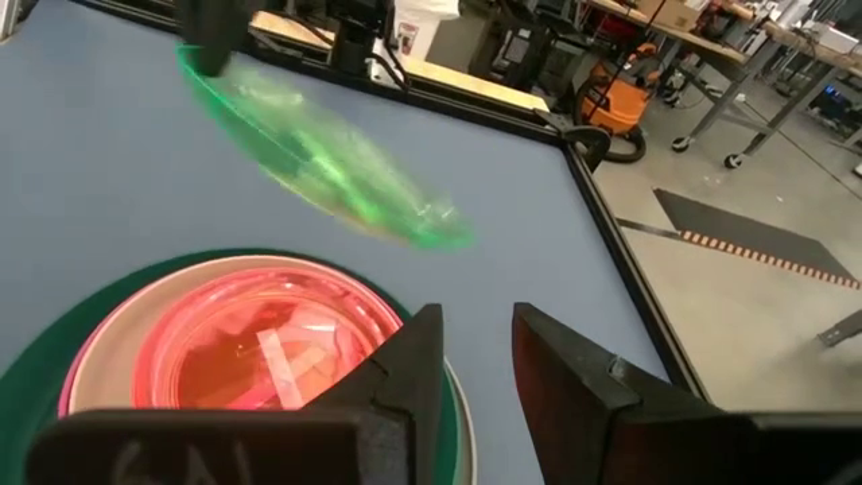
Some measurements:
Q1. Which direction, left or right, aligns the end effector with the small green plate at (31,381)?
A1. left

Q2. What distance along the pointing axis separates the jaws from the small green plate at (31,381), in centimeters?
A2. 8.6

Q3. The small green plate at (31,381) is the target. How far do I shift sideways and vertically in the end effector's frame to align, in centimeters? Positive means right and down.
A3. -21.6, 8.8

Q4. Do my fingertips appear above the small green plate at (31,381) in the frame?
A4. yes

